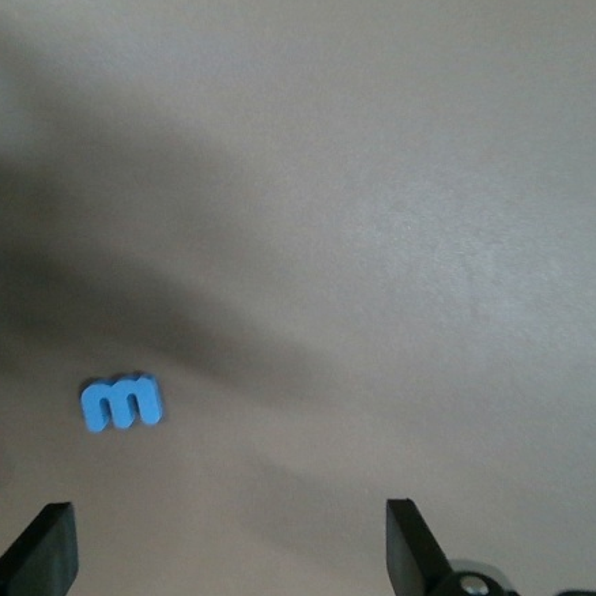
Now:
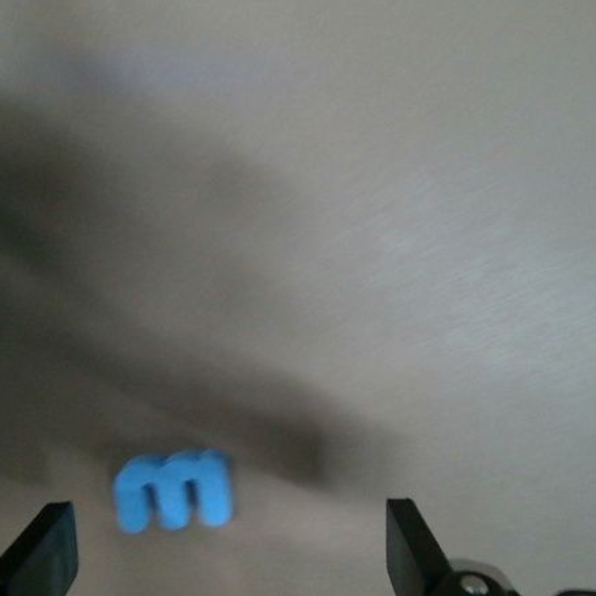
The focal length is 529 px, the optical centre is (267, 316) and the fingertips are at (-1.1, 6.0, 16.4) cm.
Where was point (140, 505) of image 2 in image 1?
[100, 413]
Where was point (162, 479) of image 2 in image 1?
[113, 395]
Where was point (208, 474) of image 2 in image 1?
[144, 389]
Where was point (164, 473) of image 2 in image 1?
[114, 390]
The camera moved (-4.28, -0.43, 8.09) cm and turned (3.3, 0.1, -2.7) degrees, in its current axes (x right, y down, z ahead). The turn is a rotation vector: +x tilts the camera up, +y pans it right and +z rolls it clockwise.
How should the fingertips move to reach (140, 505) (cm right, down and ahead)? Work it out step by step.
Match in image 1: (100, 413)
Lens distortion: small
With the camera's turn undone = (100, 413) rotated by (-3.3, -0.1, 2.7) degrees = (92, 437)
Shift in y = 437 - 505 = -68 px
Pixels from centre = 437 - 316 = 121 px
Depth = (focal length · move down - pixels from centre · move ahead) / shift = (529 · (-0.43) - 121 · 8.09) / (-68) = (-227.47 - 978.89) / (-68) = -1206.36 / (-68) = 17.7 cm
Right of the camera = (x - centre x) · depth / focal length = (140 - 267) · 17.7 / 529 = -4.2 cm
Down from the camera = (y - centre y) · depth / focal length = (505 - 316) · 17.7 / 529 = 6.3 cm
Offset = (right, down, depth) - fingertips = (-4.2, 6.3, 17.7) - (-1.1, 6.0, 16.4) = (-3.1, 0.3, 1.3) cm
Between the fingers? maybe
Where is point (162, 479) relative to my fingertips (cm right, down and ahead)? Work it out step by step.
Match in image 1: (113, 395)
Lens distortion: small
With the camera's turn undone = (113, 395) rotated by (-3.3, -0.1, 2.7) degrees = (106, 419)
Shift in y = 419 - 479 = -60 px
Pixels from centre = 419 - 316 = 103 px
Depth = (focal length · move down - pixels from centre · move ahead) / shift = (529 · (-0.43) - 103 · 8.09) / (-60) = (-227.47 - 833.27) / (-60) = -1060.74 / (-60) = 17.7 cm
Right of the camera = (x - centre x) · depth / focal length = (162 - 267) · 17.7 / 529 = -3.5 cm
Down from the camera = (y - centre y) · depth / focal length = (479 - 316) · 17.7 / 529 = 5.5 cm
Offset = (right, down, depth) - fingertips = (-3.5, 5.5, 17.7) - (-1.1, 6.0, 16.4) = (-2.4, -0.5, 1.3) cm
Between the fingers? maybe
